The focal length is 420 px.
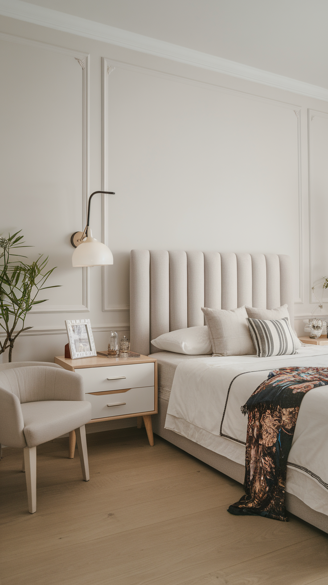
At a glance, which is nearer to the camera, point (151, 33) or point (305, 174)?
point (151, 33)

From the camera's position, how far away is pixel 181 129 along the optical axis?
375 cm

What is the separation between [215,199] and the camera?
12.8 ft

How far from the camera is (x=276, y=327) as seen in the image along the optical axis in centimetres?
314

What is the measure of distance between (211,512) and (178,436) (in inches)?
32.0

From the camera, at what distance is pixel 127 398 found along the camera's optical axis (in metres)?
2.89

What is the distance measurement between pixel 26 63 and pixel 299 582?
11.6 ft

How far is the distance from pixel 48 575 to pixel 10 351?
59.8 inches

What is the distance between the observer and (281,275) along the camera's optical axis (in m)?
4.04

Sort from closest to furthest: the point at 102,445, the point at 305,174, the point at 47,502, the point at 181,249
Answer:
the point at 47,502 < the point at 102,445 < the point at 181,249 < the point at 305,174

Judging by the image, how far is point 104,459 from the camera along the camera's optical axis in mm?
2770

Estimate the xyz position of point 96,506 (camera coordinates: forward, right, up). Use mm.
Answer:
(2125, -341, -1078)

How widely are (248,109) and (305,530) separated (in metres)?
3.63

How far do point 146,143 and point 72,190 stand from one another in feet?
2.62

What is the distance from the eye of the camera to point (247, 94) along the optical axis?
4.09 metres

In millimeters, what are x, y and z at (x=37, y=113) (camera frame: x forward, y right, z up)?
(3166, -953, 1345)

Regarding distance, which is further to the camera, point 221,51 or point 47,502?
point 221,51

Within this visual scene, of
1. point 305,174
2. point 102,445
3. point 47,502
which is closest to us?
point 47,502

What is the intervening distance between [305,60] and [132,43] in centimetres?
164

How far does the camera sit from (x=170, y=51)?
367 cm

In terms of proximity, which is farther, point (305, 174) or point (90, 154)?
point (305, 174)

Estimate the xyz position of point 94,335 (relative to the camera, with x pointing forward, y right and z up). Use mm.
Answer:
(3355, -552, -346)

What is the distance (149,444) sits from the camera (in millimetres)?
3047
